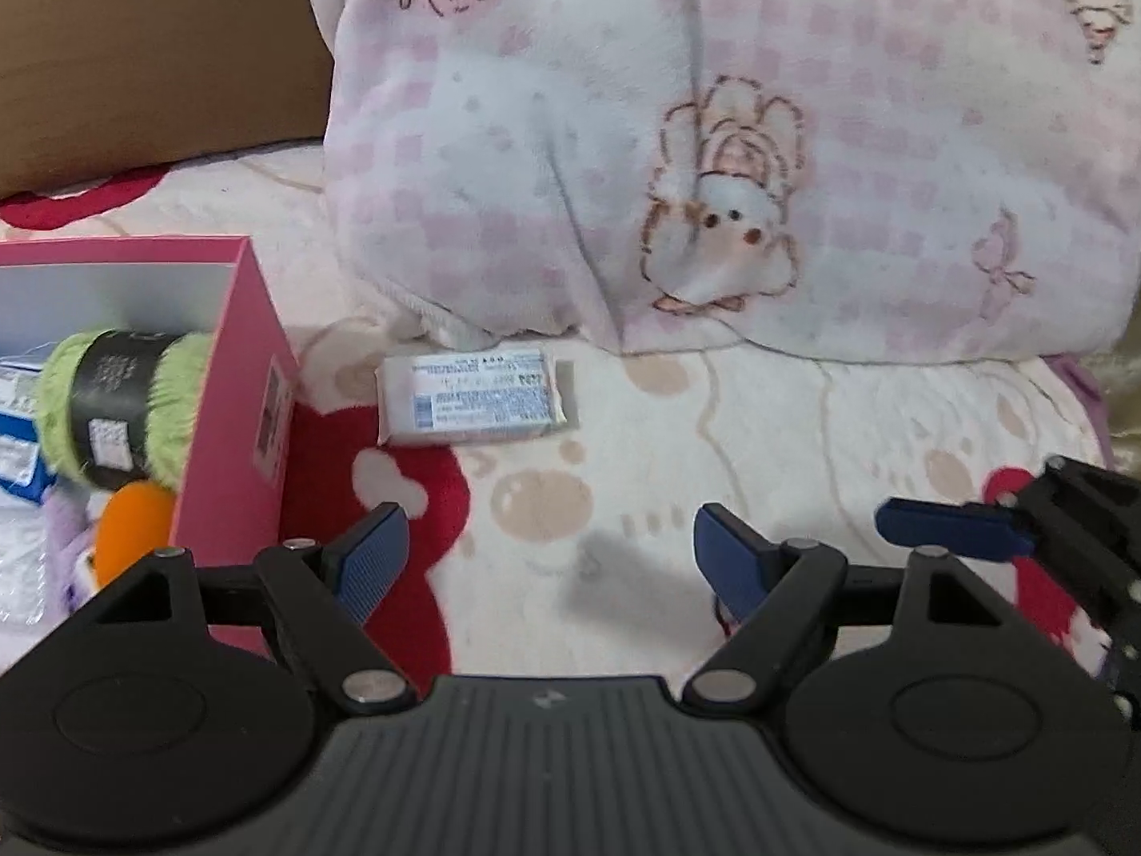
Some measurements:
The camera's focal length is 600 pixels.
**What length does the small white-and-blue packet have (centimeters)? Roughly is fine.**
It's about 10 centimetres long.

**Is the small white-and-blue packet small enough across to fit a 3 centimetres opening?**
no

**Can you measure the green yarn skein seen at (119, 400) to the pink checked pillow seen at (737, 121) (centimeters)? Roughly is fine.**
They're about 31 centimetres apart.

**What's the depth of the small white-and-blue packet in this frame (centimeters)? Roughly is fine.**
28 centimetres.

